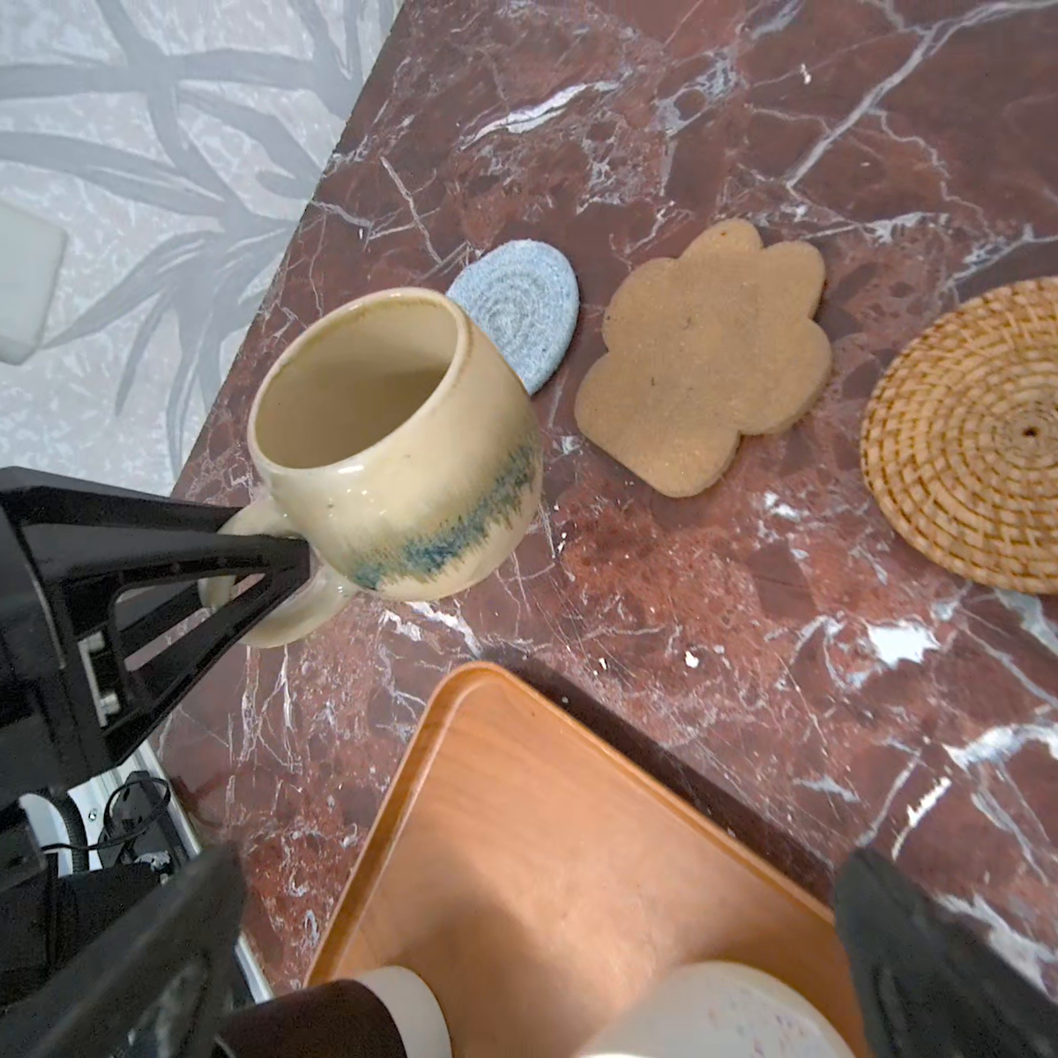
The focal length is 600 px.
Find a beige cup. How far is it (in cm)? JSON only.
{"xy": [396, 475], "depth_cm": 17.6}
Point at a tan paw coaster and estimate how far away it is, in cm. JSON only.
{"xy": [713, 365], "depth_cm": 27.6}
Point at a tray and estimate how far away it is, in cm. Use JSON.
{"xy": [543, 879], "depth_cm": 27.1}
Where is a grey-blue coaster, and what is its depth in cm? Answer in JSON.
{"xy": [513, 292], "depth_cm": 35.8}
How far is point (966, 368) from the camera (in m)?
0.222
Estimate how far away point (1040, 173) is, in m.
0.228
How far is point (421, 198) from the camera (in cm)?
44.0
